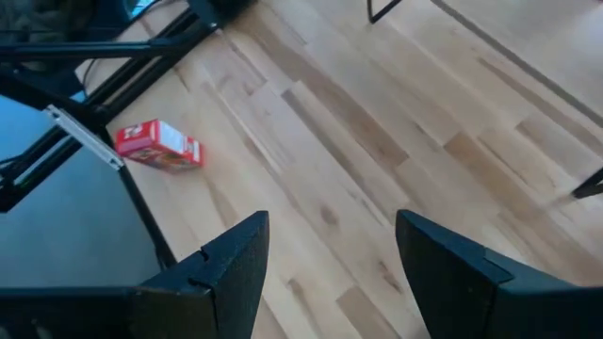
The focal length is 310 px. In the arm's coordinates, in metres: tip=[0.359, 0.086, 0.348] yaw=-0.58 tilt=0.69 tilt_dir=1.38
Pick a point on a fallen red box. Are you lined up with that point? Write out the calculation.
Fallen red box: pixel (158, 146)
Spot straight below the gripper: (389, 245)
Offset right in the image ≈ -0.314 m
Offset up in the image ≈ 0.140 m
Image right, in the arm's axes = (cos(yaw), sin(yaw)) = (cos(-0.58), sin(-0.58)) = (0.836, -0.548)
Image up, in the arm's axes = (-sin(yaw), cos(yaw)) = (0.548, 0.836)
Move = offset right * image right + offset up * image up = -0.314 * (0.836, -0.548) + 0.140 * (0.548, 0.836) = (-0.186, 0.289) m
New position = tip + move = (0.359, 0.086) + (-0.186, 0.289) = (0.173, 0.375) m
Distance to move = sqrt((-0.186)^2 + 0.289^2) = 0.344 m
Lined up (within 0.02 m)? 0.344 >= 0.02, so no
